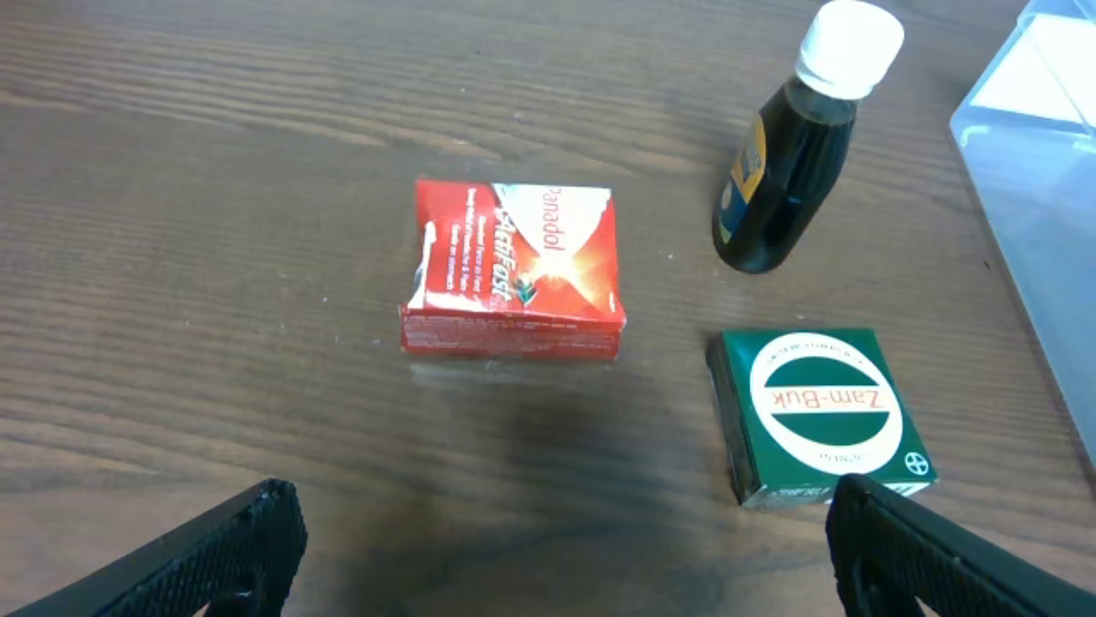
In this image, the depth of the bottle is roughly twenty-two centimetres.
The red box at 516,297 is approximately eight centimetres in width.
